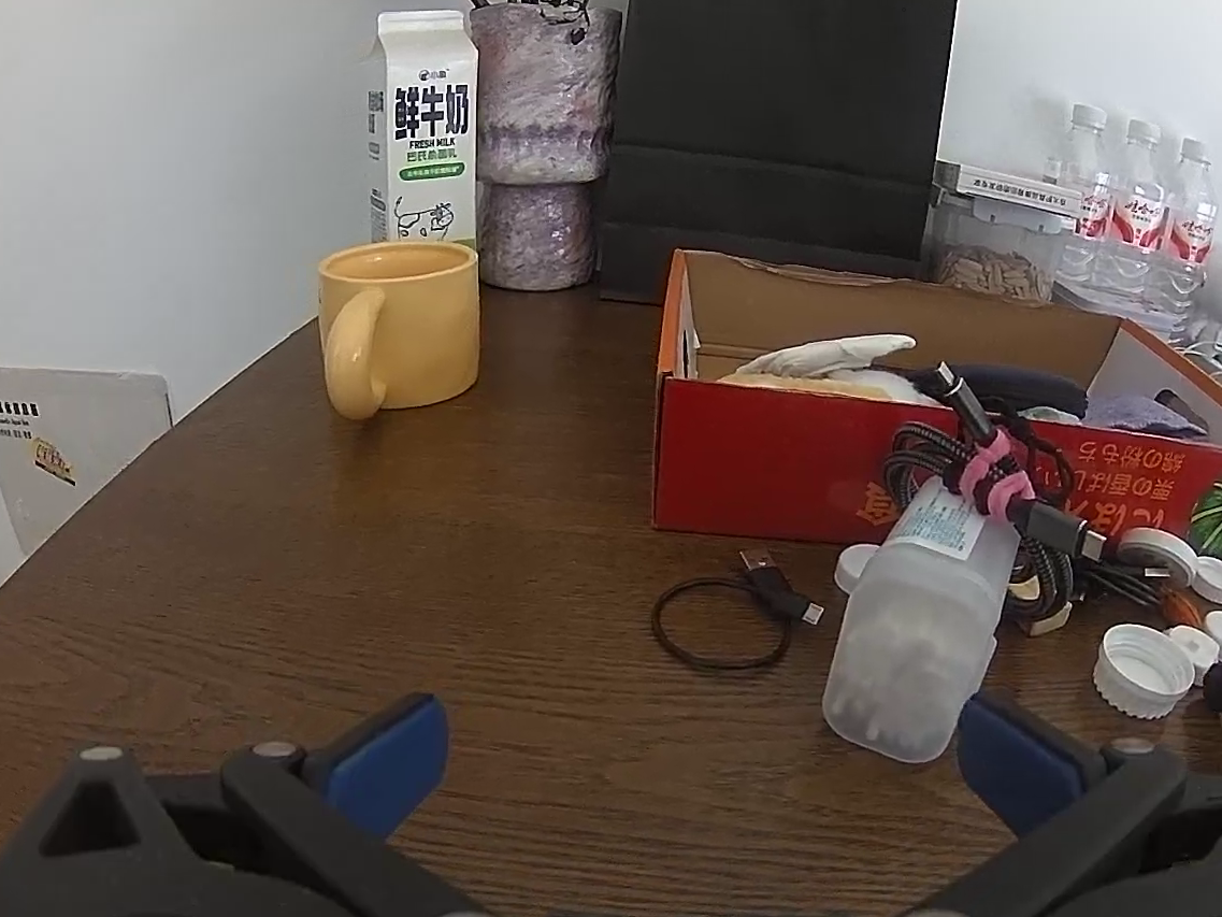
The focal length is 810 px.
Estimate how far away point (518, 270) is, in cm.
64.2
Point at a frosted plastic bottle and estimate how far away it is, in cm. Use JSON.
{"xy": [914, 649], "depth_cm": 22.1}
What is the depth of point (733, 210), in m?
0.61
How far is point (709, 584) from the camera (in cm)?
31.7
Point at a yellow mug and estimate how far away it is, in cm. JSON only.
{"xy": [400, 305], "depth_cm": 39.8}
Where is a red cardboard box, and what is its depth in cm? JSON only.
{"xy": [747, 460], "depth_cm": 32.7}
